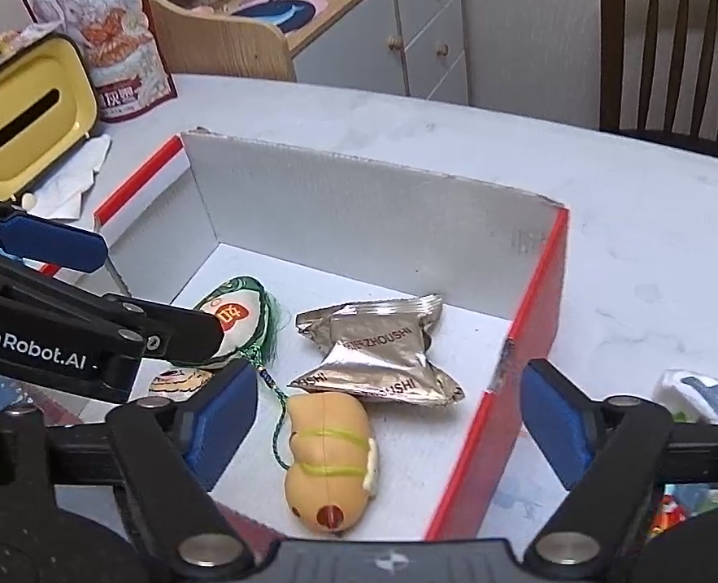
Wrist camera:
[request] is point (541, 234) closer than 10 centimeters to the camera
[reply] no
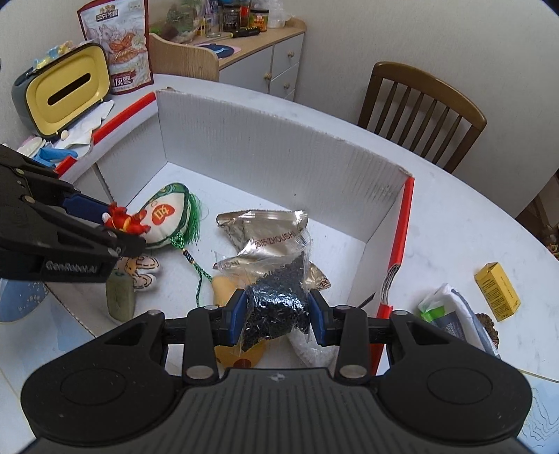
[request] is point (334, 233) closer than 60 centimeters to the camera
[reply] yes
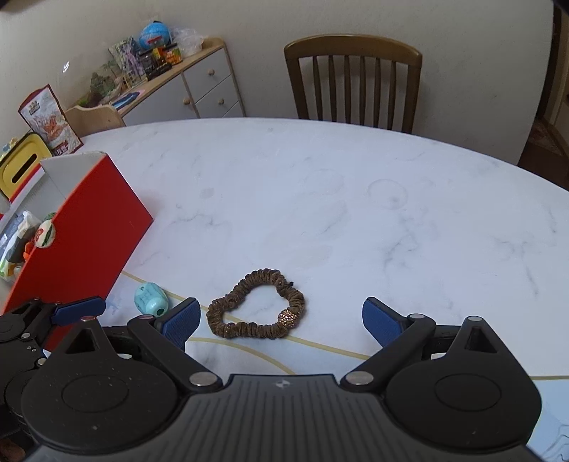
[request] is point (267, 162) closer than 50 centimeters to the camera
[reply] yes
